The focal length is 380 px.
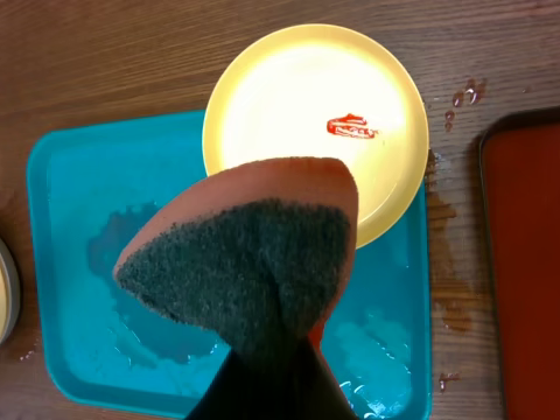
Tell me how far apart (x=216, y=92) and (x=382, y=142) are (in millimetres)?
143

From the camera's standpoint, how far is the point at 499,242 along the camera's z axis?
0.975 ft

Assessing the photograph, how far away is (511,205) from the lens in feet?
0.961

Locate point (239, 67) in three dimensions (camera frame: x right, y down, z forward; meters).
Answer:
(-0.033, -0.118, 0.310)

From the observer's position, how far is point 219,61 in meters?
0.355

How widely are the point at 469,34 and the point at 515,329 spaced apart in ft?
0.766

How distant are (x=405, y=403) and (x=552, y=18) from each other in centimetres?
32.6

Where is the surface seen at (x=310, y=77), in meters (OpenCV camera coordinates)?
(0.025, -0.109, 0.311)

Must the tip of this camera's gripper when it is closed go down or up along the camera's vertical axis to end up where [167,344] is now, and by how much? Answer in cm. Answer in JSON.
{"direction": "down", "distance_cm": 10.7}

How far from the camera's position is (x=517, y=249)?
29.4 centimetres

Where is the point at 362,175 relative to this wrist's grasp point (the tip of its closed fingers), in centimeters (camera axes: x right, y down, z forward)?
(7.0, -6.3, 21.9)

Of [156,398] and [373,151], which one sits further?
[156,398]

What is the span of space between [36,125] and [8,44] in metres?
0.101

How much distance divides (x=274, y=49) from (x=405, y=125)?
12.1 cm

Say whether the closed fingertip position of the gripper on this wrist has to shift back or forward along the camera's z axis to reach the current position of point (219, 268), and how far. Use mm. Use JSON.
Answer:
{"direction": "back", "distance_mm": 22}

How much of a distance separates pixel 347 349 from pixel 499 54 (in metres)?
0.272

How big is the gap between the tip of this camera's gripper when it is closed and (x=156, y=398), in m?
0.372

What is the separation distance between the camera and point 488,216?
0.297 meters

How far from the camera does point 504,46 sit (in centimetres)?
28.9

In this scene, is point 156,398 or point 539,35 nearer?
point 539,35

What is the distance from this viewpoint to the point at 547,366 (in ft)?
0.969

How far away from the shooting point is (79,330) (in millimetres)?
426

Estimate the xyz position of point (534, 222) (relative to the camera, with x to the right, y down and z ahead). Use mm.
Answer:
(194, 9, 290)

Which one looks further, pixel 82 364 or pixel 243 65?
pixel 82 364

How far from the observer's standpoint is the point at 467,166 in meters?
0.303
